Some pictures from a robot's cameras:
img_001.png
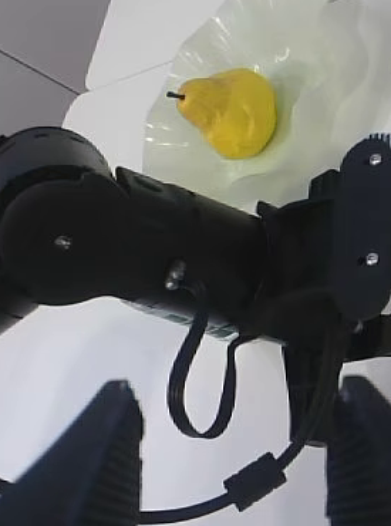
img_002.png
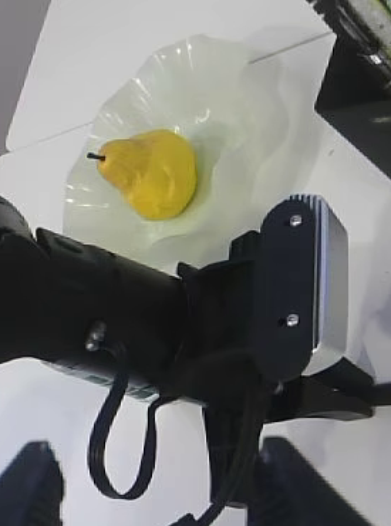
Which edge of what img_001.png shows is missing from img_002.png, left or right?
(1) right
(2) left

2

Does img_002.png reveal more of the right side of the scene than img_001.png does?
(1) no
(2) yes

2

